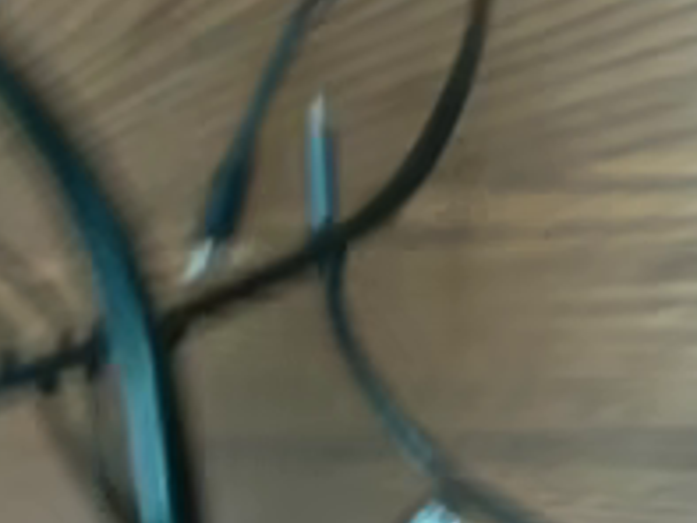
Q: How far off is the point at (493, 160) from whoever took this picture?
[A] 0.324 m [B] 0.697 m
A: A
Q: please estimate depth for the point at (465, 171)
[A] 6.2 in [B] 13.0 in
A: B
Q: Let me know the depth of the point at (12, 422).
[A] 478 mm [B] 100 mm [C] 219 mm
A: A
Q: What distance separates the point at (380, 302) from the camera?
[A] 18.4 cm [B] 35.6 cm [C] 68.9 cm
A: B
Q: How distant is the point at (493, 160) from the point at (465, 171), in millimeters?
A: 10 mm
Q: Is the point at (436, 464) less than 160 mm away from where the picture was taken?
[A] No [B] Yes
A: A
